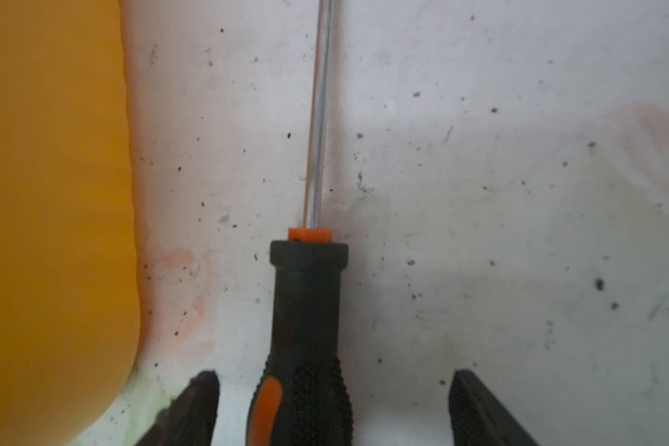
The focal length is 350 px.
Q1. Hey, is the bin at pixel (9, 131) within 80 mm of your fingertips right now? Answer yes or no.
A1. No

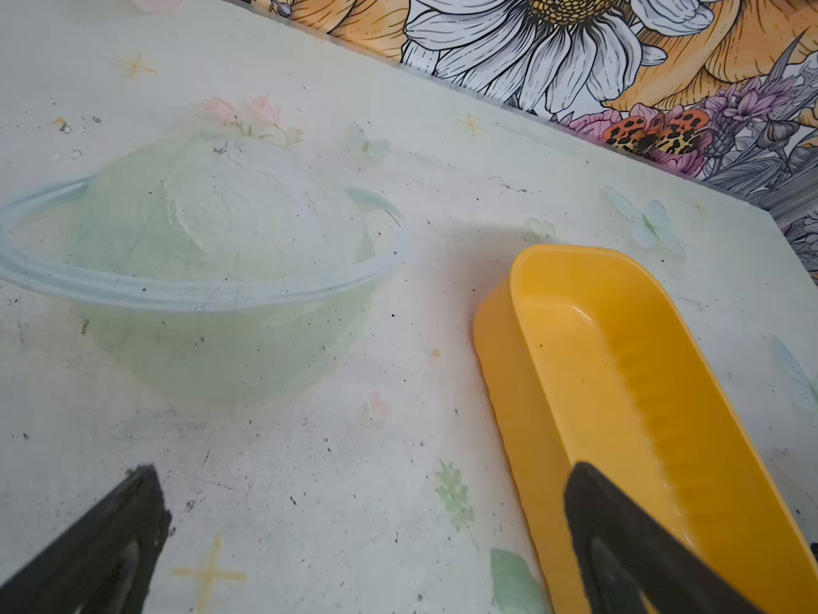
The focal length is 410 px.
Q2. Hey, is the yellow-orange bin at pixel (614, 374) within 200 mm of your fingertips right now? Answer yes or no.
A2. No

